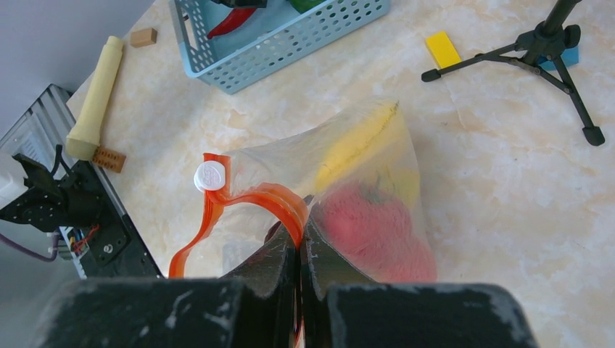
1. Who is nearer to the camera, the point at x=304, y=120 or the point at x=573, y=89?
The point at x=573, y=89 sits closer.
2. What's the distance from my viewpoint to the point at x=355, y=100?
The point at x=355, y=100 sits about 428 mm away.
3. Depth reading at the point at x=114, y=238?
Around 508 mm.
4. Measure how far the point at x=304, y=120 and the point at x=114, y=238 are from each other.
My estimate is 365 mm.
